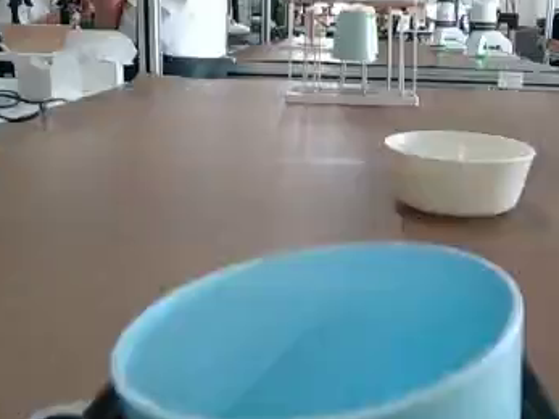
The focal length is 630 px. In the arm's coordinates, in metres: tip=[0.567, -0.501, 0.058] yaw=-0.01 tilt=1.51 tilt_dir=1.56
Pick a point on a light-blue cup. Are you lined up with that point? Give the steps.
Light-blue cup: at (326, 376)
Spot straight below the gripper: (335, 353)
Gap right in the picture ≈ -0.002 m
Gap up in the picture ≈ -0.008 m
Picture right, in the arm's axes = (cos(yaw), sin(yaw)) = (cos(-0.01), sin(-0.01)) = (1.000, -0.010)
Picture up, in the arm's axes = (-sin(yaw), cos(yaw)) = (0.010, 1.000)
Move = gap right * picture right + gap up * picture up = -0.002 * (1.000, -0.010) + (-0.008) * (0.010, 1.000) = (-0.002, -0.008) m
New position = tip + move = (0.567, -0.501) + (-0.002, -0.008) = (0.565, -0.509) m
Distance to move = sqrt((-0.002)^2 + (-0.008)^2) = 0.008 m
Lined up (within 0.02 m)? 0.008 < 0.02, so yes
